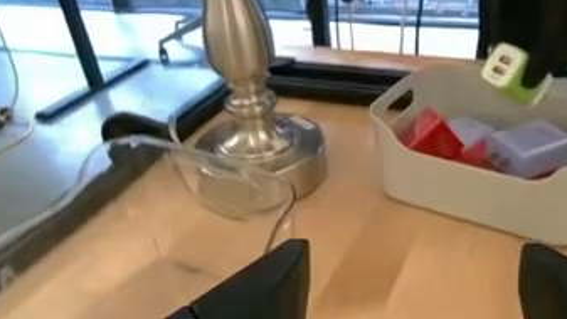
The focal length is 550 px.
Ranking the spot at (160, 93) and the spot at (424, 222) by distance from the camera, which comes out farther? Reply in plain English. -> The spot at (160, 93) is further.
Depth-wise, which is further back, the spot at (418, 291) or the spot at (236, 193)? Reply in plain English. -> The spot at (236, 193) is the more distant one.
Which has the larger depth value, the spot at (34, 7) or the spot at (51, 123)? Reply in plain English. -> I think the spot at (34, 7).
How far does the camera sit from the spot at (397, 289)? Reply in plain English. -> 15.2 inches, roughly.
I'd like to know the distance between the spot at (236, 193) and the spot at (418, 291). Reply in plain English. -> About 7.3 inches, straight-line.
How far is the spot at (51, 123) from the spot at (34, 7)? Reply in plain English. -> 83.0 inches or so.
